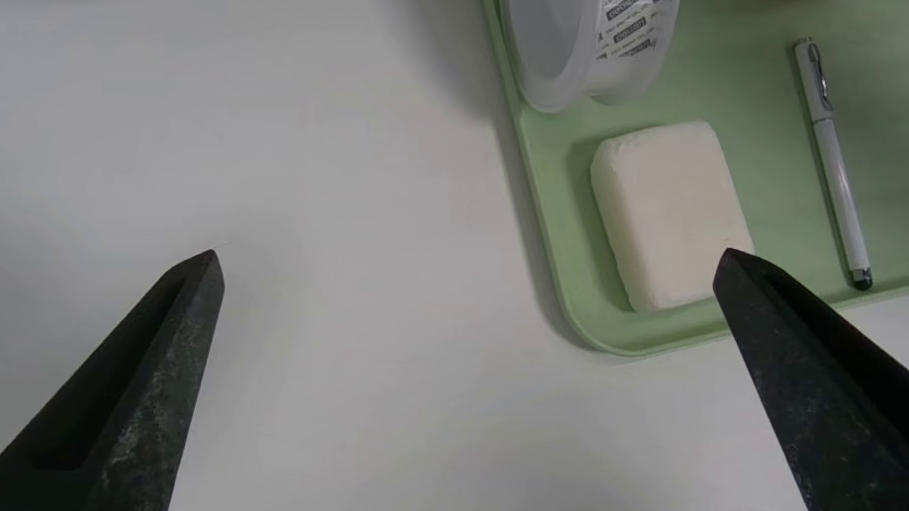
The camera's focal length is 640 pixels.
[request] Given a 3.1 cm finger opening, is the soap at (662, 182) too wide?
(A) Yes (B) No
[reply] A
[request] Does the pen at (807, 48) appear to the left or to the right of the soap at (662, 182) in the frame?
(A) left (B) right
[reply] B
[request] Toward the soap at (662, 182) in the image: is the pen at (807, 48) moved up or down?
(A) up (B) down
[reply] B
